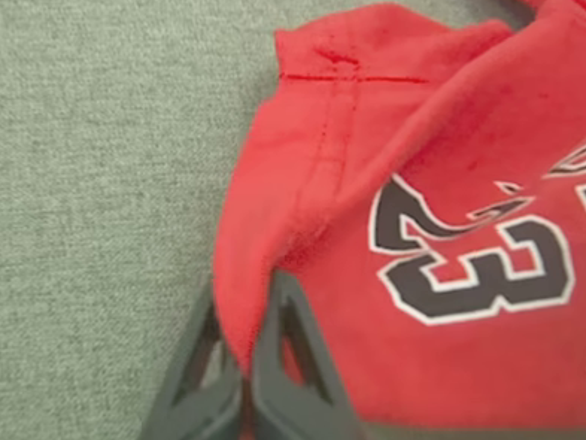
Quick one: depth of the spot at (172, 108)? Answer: Approximately 18.6 cm.
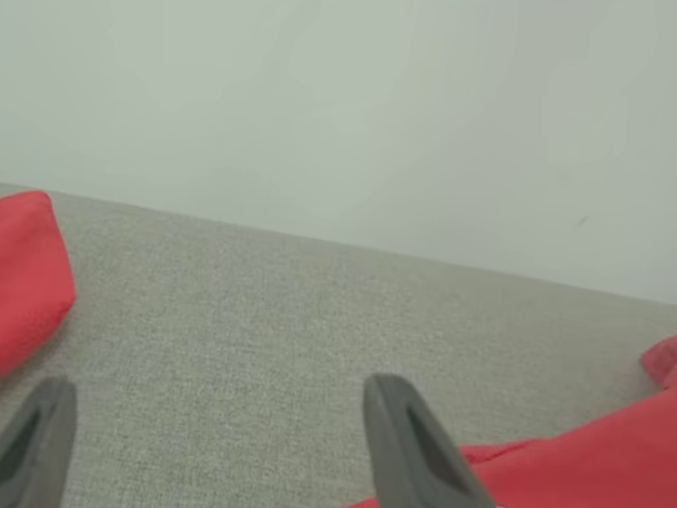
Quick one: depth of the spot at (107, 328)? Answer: Approximately 29.8 cm.
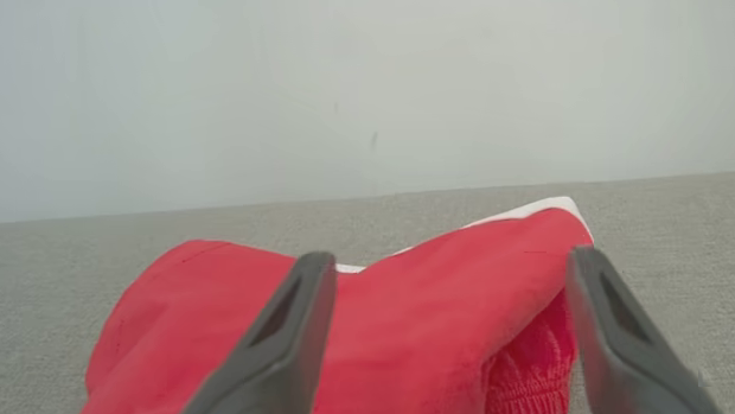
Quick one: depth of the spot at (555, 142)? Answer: Approximately 56.2 cm.
